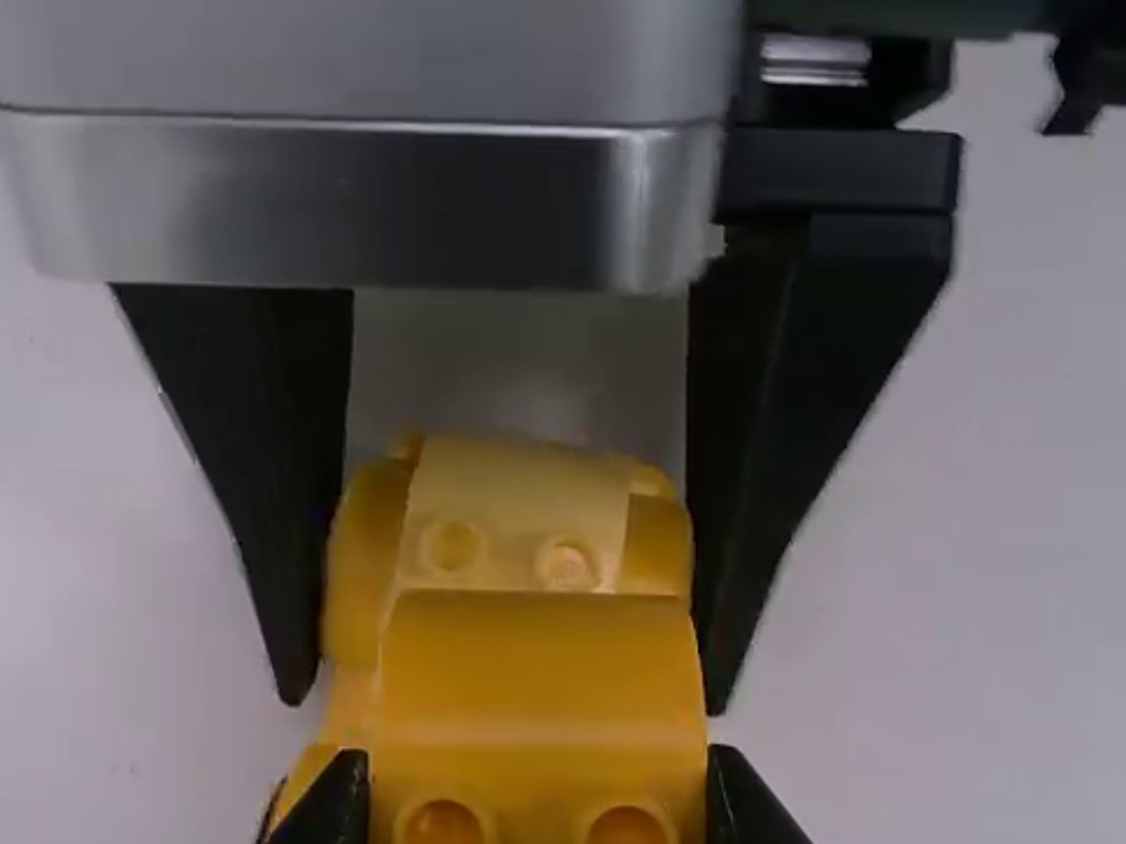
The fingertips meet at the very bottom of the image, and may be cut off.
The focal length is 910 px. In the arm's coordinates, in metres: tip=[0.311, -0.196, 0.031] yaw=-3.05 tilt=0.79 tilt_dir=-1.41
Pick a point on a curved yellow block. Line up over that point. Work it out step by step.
Curved yellow block: at (543, 677)
Going straight down, the gripper lands at: (517, 805)
Error right in the image ≈ 0.003 m
Error up in the image ≈ 0.012 m
Image right, in the arm's axes = (cos(yaw), sin(yaw)) = (cos(-3.05), sin(-3.05)) = (-0.996, -0.091)
Image up, in the arm's axes = (-sin(yaw), cos(yaw)) = (0.091, -0.996)
Move = error right · image right + error up · image up = 0.003 · (-0.996, -0.091) + 0.012 · (0.091, -0.996) = (-0.002, -0.012) m
Target = tip + move = (0.311, -0.196) + (-0.002, -0.012) = (0.309, -0.208) m
Distance to move = √((-0.002)² + (-0.012)²) = 0.012 m
Already lined up (within 0.02 m)? 0.012 < 0.02, so yes
